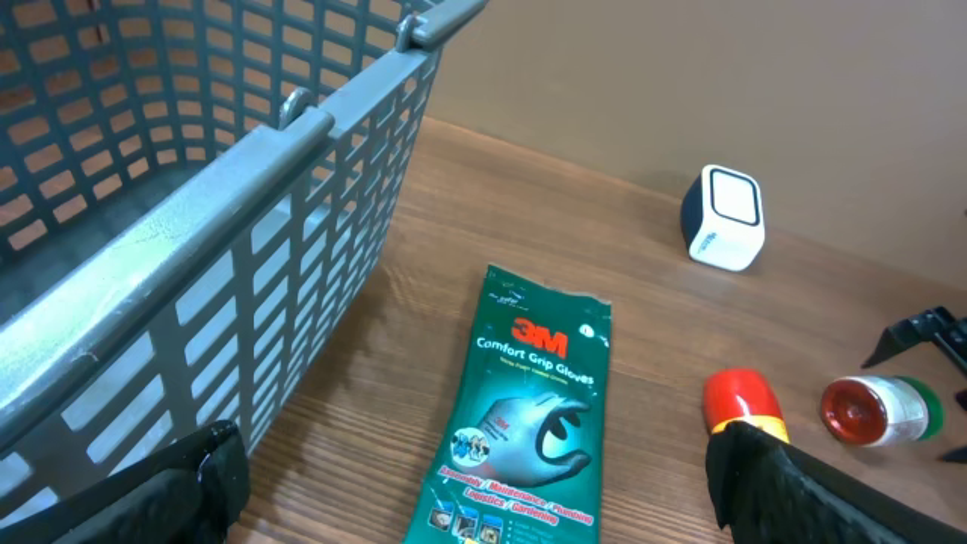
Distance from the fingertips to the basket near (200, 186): 3.4 inches.
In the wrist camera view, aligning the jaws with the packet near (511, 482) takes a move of 0.7 inches right and 8.7 inches down.
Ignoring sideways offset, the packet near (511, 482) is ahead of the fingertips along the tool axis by 7.2 inches.
